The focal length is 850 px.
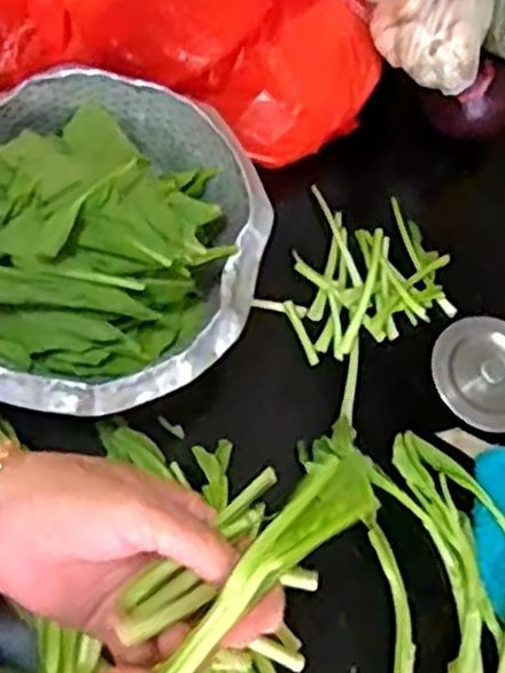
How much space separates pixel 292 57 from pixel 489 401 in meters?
0.300

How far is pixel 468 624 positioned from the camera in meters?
0.573

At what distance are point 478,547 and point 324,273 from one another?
0.223m

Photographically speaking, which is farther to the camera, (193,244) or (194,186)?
(194,186)

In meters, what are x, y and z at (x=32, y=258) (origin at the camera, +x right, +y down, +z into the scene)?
(-0.139, -0.049, 0.531)

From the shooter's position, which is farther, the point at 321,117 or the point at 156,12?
the point at 321,117

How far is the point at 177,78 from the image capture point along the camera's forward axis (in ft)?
2.046

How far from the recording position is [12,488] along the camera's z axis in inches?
14.14

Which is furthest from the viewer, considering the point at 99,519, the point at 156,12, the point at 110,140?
the point at 110,140

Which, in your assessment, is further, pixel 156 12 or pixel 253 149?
pixel 253 149

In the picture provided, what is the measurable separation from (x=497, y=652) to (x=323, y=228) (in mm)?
325

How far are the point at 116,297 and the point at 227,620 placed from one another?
0.251 meters

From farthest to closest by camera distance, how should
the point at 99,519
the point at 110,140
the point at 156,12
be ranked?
the point at 110,140 > the point at 156,12 > the point at 99,519

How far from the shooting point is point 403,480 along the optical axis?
610 millimetres

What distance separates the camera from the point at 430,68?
0.597m

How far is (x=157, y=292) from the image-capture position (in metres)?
0.565

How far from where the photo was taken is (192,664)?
0.355 meters

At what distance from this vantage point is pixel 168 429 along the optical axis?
1.994 ft

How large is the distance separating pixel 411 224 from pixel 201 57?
0.722 ft

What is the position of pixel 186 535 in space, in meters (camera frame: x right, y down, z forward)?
(-0.028, 0.083, 0.360)

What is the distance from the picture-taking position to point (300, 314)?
25.45 inches

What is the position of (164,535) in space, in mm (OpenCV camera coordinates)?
(-37, 82, 357)

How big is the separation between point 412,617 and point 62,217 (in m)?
0.354
